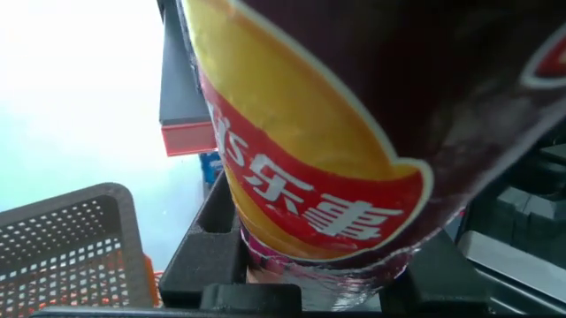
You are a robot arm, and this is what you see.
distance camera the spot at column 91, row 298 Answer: 13.7 in.
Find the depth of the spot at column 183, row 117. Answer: 13.9 in.
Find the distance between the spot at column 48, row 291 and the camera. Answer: 13.7 in.
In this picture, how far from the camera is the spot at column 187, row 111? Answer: 14.1 in.
